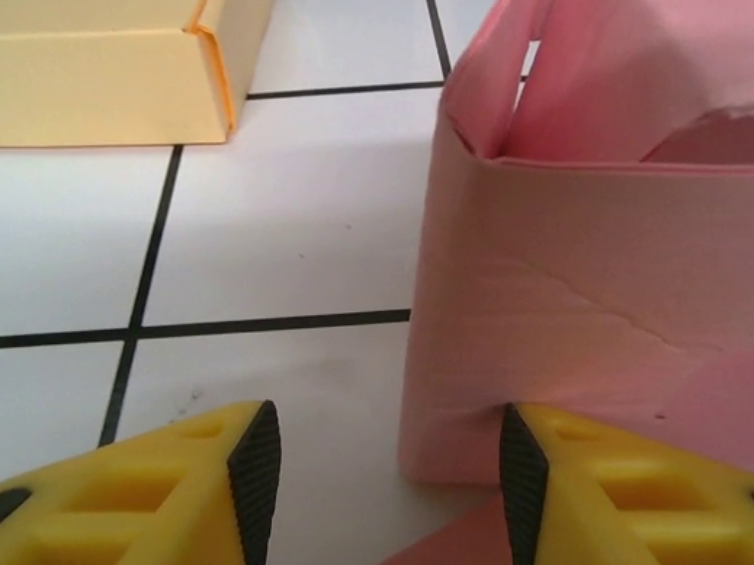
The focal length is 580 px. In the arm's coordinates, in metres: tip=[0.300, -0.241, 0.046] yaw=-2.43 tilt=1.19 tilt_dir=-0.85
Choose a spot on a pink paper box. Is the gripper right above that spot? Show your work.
Pink paper box: at (616, 289)
Where the gripper would land: (390, 503)
Offset right in the picture ~ 0.029 m
Offset up in the picture ~ 0.006 m
Picture right, in the arm's axes = (cos(yaw), sin(yaw)) = (cos(-2.43), sin(-2.43)) = (-0.757, -0.653)
Picture up, in the arm's axes = (-sin(yaw), cos(yaw)) = (0.653, -0.757)
Move = offset right * picture right + offset up * picture up = 0.029 * (-0.757, -0.653) + 0.006 * (0.653, -0.757) = (-0.018, -0.023) m
Goal = tip + move = (0.300, -0.241) + (-0.018, -0.023) = (0.282, -0.264) m
Length of the move = sqrt((-0.018)**2 + (-0.023)**2) = 0.029 m
Lined up (within 0.02 m)? 0.029 >= 0.02, so no
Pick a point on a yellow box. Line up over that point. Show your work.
Yellow box: at (79, 28)
Where the gripper would land: (390, 503)
Offset right in the picture ~ -0.096 m
Offset up in the picture ~ 0.124 m
Picture right, in the arm's axes = (cos(yaw), sin(yaw)) = (cos(-2.43), sin(-2.43)) = (-0.757, -0.653)
Picture up, in the arm's axes = (-sin(yaw), cos(yaw)) = (0.653, -0.757)
Move = offset right * picture right + offset up * picture up = -0.096 * (-0.757, -0.653) + 0.124 * (0.653, -0.757) = (0.154, -0.031) m
Goal = tip + move = (0.300, -0.241) + (0.154, -0.031) = (0.454, -0.272) m
Length of the move = sqrt(0.154**2 + (-0.031)**2) = 0.157 m
Already lined up (within 0.02 m)? 0.157 >= 0.02, so no
